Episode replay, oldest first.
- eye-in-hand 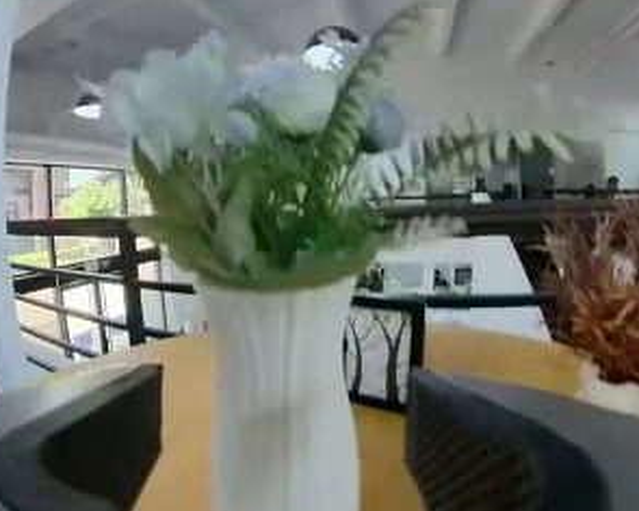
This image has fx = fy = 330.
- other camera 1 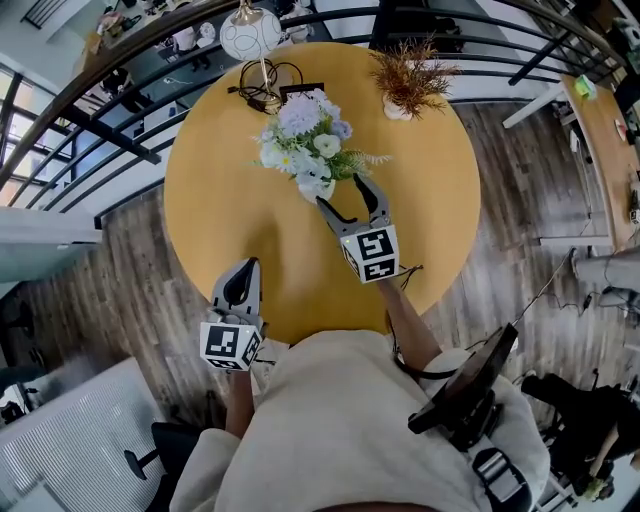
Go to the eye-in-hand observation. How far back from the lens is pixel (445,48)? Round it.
Roughly 4.6 metres.
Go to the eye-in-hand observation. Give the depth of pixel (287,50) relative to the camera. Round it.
Roughly 4.1 metres.
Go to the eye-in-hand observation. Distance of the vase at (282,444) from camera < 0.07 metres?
Nope.
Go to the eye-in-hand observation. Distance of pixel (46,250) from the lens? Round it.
Roughly 3.8 metres.
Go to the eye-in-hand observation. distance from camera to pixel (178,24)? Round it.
Roughly 3.0 metres.
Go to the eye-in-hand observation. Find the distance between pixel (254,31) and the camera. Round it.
Roughly 3.5 metres.
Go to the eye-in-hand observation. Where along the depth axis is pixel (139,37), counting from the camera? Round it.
Roughly 3.1 metres.
